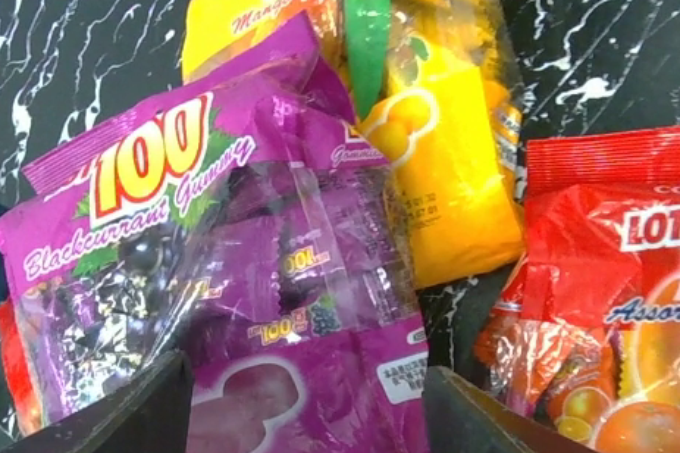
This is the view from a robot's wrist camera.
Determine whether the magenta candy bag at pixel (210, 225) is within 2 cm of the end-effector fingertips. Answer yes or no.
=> no
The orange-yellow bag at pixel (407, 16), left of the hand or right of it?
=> right
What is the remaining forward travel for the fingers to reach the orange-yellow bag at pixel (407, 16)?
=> about 12.4 cm
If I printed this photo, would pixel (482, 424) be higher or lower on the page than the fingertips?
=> lower
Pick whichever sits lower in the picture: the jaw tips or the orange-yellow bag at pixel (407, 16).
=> the jaw tips
